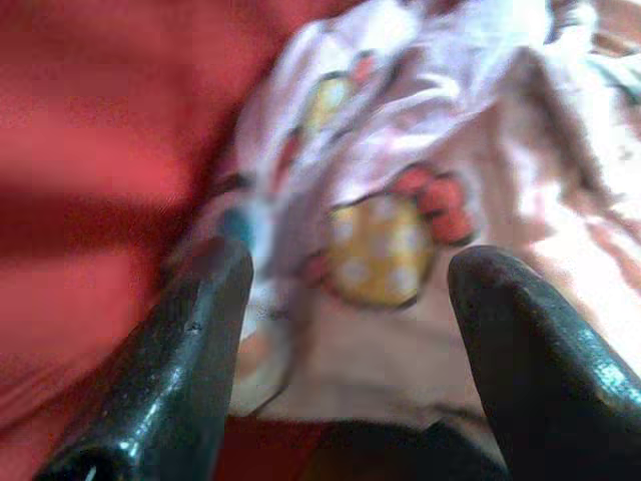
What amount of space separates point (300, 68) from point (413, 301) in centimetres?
12.0

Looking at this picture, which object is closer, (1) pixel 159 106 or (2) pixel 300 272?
(1) pixel 159 106

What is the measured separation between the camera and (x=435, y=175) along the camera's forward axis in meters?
0.18

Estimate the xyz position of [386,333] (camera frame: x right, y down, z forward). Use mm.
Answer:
(28, 41, 177)

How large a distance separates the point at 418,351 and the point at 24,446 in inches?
6.26

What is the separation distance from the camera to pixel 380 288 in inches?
6.90

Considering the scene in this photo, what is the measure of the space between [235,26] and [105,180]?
0.275 feet

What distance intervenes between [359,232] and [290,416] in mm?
107

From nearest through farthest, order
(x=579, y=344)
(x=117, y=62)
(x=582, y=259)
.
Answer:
1. (x=579, y=344)
2. (x=117, y=62)
3. (x=582, y=259)

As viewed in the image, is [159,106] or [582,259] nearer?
[159,106]

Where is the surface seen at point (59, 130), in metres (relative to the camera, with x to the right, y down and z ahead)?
(-0.068, -0.029, 0.103)

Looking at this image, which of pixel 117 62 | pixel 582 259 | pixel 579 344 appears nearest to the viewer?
pixel 579 344

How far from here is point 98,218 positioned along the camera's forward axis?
0.13 meters

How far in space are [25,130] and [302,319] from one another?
127 mm

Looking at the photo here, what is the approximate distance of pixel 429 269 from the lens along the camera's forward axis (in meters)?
0.17

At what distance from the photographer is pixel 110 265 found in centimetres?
14.9

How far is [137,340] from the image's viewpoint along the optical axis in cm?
6.3

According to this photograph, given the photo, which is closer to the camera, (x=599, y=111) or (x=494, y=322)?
(x=494, y=322)

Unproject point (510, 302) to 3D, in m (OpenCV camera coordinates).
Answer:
(0.035, 0.011, 0.073)

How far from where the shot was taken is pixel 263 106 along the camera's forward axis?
179 mm

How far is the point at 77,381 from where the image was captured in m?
0.15

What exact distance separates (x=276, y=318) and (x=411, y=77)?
0.479ft

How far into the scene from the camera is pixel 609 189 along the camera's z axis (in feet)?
0.58
